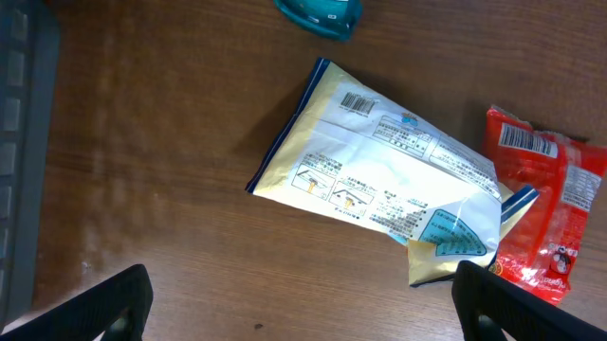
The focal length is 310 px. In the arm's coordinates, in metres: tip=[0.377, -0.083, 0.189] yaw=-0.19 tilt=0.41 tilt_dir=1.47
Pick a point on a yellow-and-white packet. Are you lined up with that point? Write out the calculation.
Yellow-and-white packet: at (380, 180)
Going straight down, the gripper lands at: (311, 204)
Offset right in the picture ~ 0.054 m
Offset up in the picture ~ 0.021 m
Picture right, in the arm's axes = (cos(yaw), sin(yaw)) = (cos(-0.19), sin(-0.19)) = (0.982, -0.189)
Picture up, in the arm's axes = (-sin(yaw), cos(yaw)) = (0.189, 0.982)
Move = offset right * picture right + offset up * picture up = 0.054 * (0.982, -0.189) + 0.021 * (0.189, 0.982) = (0.057, 0.010) m
Target = tip + move = (0.377, -0.083) + (0.057, 0.010) = (0.434, -0.073) m
Length of the move = sqrt(0.057**2 + 0.010**2) = 0.058 m
Lined up (within 0.02 m)? 0.058 >= 0.02, so no
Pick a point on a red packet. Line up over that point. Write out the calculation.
Red packet: at (541, 208)
Going straight down, the gripper lands at: (311, 204)
Offset right in the picture ~ 0.186 m
Offset up in the picture ~ -0.002 m
Picture right, in the arm's axes = (cos(yaw), sin(yaw)) = (cos(-0.19), sin(-0.19)) = (0.982, -0.189)
Picture up, in the arm's axes = (-sin(yaw), cos(yaw)) = (0.189, 0.982)
Move = offset right * picture right + offset up * picture up = 0.186 * (0.982, -0.189) + (-0.002) * (0.189, 0.982) = (0.182, -0.037) m
Target = tip + move = (0.377, -0.083) + (0.182, -0.037) = (0.559, -0.120) m
Length of the move = sqrt(0.182**2 + (-0.037)**2) = 0.186 m
Lined up before the move (within 0.02 m)? 0.186 >= 0.02, so no
